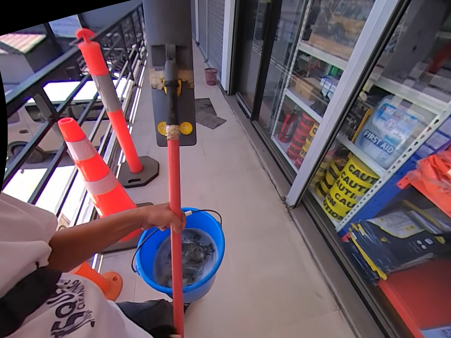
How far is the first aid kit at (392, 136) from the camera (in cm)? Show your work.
Endpoints: (415, 106), (371, 159)
Actual size ≈ 35.6 cm
Apparent size = √((415 − 371)² + (159 − 106)²) = 69 px
Focal length ≈ 190 px
Distance from the camera = focal length × actual size ÷ apparent size = 190 × 35.6 ÷ 69 = 98.0 cm
